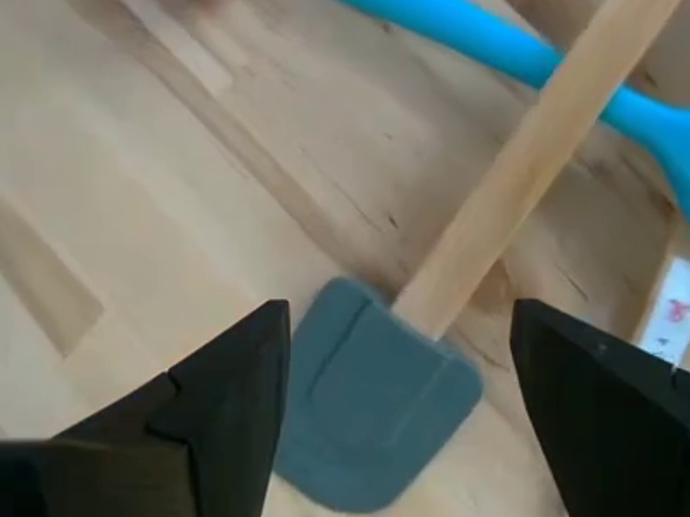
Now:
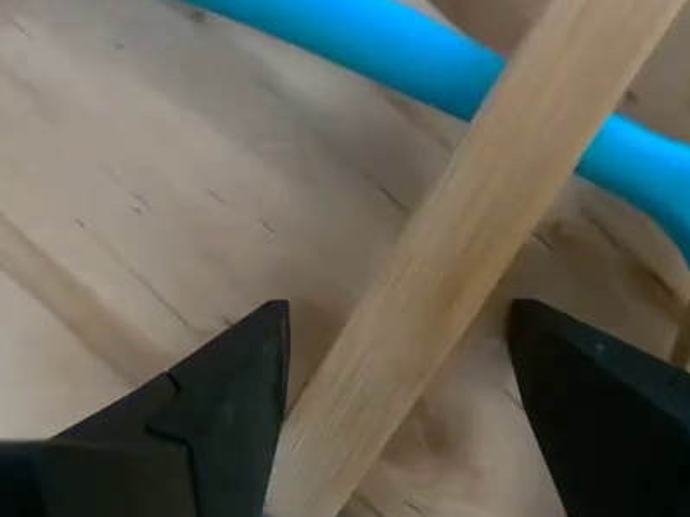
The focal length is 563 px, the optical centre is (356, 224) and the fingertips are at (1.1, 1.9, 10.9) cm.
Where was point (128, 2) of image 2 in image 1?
[346, 19]
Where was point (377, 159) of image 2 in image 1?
[487, 114]
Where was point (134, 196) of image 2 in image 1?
[339, 135]
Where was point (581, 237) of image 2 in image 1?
[617, 171]
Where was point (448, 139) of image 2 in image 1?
[533, 103]
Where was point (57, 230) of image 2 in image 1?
[292, 156]
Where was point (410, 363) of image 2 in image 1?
[497, 231]
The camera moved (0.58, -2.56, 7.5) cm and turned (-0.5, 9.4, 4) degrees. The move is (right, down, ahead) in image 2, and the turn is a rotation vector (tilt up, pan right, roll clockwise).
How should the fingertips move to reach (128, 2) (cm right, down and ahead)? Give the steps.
In image 1: (346, 19)
Lens distortion: small
With the camera's turn undone = (346, 19) rotated by (0.5, -9.4, -4) degrees = (237, 14)
Parallax in x = 237 - 128 = 109 px
Pixels from centre = 237 - 356 = -119 px
Depth = (focal length * move right - pixels from centre * move ahead) / parallax = (563 * 0.58 - (-119) * 7.5) / 109 = (326.54 - (-892.5)) / 109 = 1219.04 / 109 = 11.2 cm
Right of the camera = (x - centre x) * depth / focal length = (128 - 356) * 11.2 / 563 = -4.5 cm
Down from the camera = (y - centre y) * depth / focal length = (2 - 224) * 11.2 / 563 = -4.4 cm
Offset = (right, down, depth) - fingertips = (-4.5, -4.4, 11.2) - (1.1, 1.9, 10.9) = (-5.6, -6.3, 0.3) cm
Would closing now pinch that exact spot? no
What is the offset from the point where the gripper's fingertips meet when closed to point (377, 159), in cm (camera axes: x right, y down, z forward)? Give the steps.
In image 1: (487, 114)
Lens distortion: small
With the camera's turn undone = (487, 114) rotated by (0.5, -9.4, -4) degrees = (385, 106)
Parallax in y = 106 - 159 = -53 px
Pixels from centre = 106 - 224 = -118 px
Depth = (focal length * move down - pixels from centre * move ahead) / parallax = (563 * (-2.56) - (-118) * 7.5) / (-53) = (-1441.28 - (-885)) / (-53) = -556.28 / (-53) = 10.5 cm
Right of the camera = (x - centre x) * depth / focal length = (377 - 356) * 10.5 / 563 = 0.4 cm
Down from the camera = (y - centre y) * depth / focal length = (159 - 224) * 10.5 / 563 = -1.2 cm
Offset = (right, down, depth) - fingertips = (0.4, -1.2, 10.5) - (1.1, 1.9, 10.9) = (-0.7, -3.1, -0.4) cm
Would closing now pinch that exact spot? no
